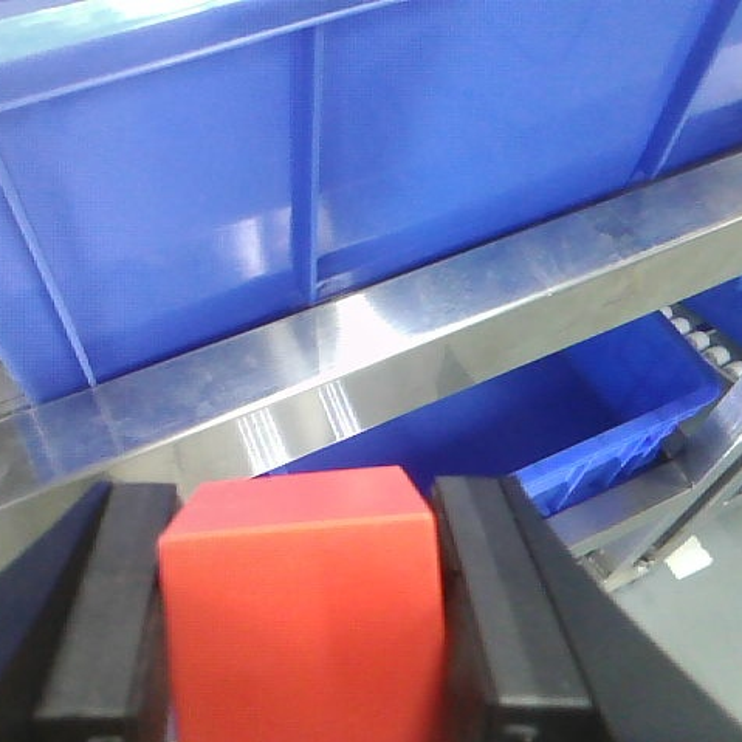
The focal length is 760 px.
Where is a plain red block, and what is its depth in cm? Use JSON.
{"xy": [301, 580], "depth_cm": 9.6}
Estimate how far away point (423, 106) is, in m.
0.28
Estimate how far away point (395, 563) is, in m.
0.10
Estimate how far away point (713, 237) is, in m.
0.37
